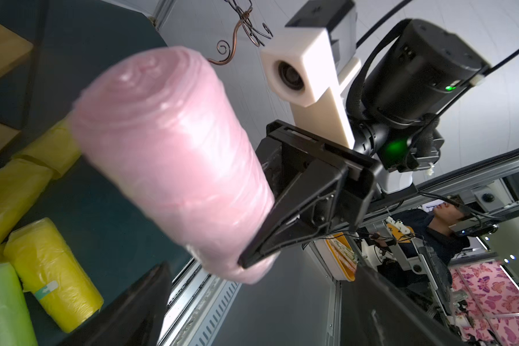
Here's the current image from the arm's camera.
From the end effector fingertips to the yellow roll at (38, 253) it is 334 mm.
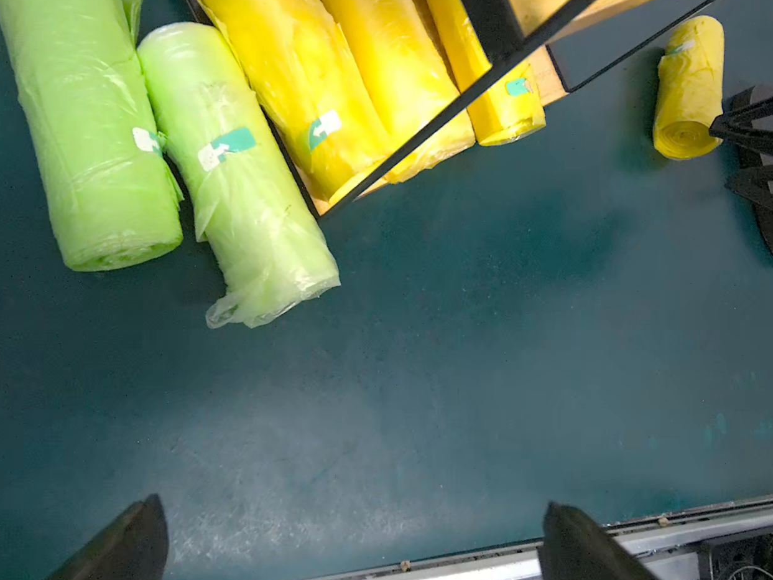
From the end effector fingertips to the labelled yellow roll at (277, 26) it is 209 mm.
